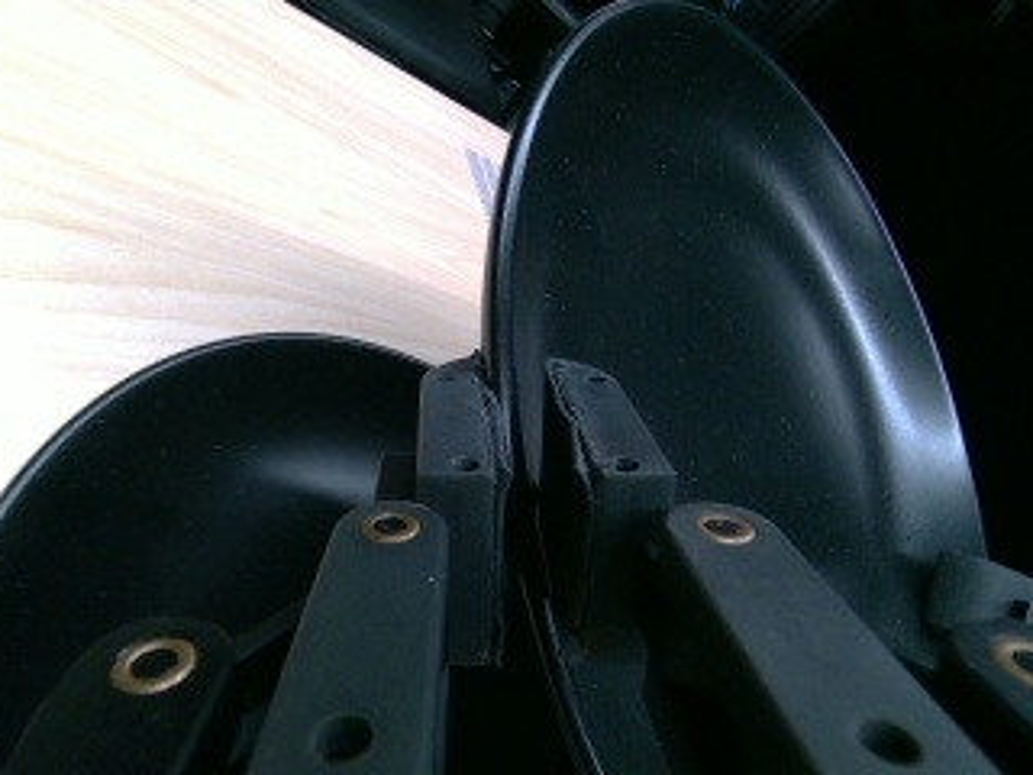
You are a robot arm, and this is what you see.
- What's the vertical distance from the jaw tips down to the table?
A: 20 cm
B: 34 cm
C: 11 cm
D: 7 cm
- C: 11 cm
